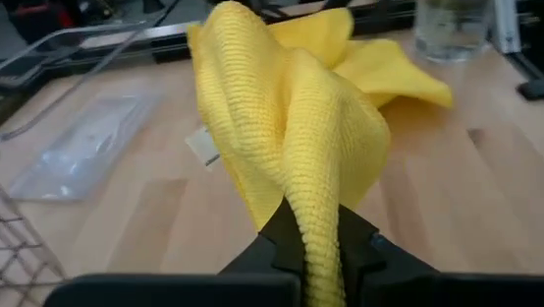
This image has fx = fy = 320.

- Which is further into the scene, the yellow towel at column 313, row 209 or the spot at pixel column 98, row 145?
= spot at pixel column 98, row 145
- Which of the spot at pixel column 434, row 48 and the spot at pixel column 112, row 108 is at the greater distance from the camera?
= spot at pixel column 112, row 108
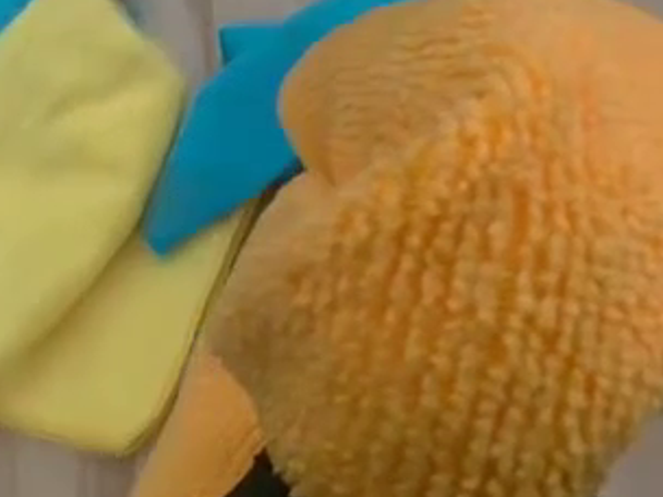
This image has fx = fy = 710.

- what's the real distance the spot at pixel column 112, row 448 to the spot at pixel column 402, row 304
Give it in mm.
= 232
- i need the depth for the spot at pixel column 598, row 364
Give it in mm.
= 64
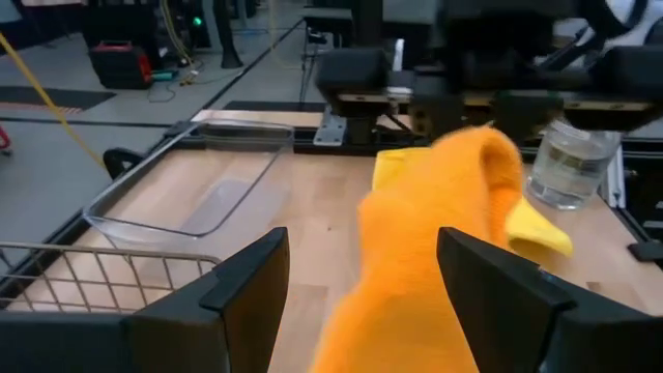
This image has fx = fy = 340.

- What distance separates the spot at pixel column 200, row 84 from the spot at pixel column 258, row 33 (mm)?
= 1906
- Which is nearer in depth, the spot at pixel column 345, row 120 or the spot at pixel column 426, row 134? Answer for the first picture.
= spot at pixel column 345, row 120
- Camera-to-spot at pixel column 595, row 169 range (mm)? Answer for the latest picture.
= 446
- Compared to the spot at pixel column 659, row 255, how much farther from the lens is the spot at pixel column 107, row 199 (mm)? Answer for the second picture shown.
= 229
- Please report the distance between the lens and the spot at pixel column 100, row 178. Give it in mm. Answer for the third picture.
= 2254
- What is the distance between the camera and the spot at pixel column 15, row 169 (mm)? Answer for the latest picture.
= 2387
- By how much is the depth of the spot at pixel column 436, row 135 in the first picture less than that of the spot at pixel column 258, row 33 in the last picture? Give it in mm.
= 4690
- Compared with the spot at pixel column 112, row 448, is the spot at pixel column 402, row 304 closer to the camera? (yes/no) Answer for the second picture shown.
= yes
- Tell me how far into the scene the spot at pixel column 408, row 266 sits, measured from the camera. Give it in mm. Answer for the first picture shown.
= 60
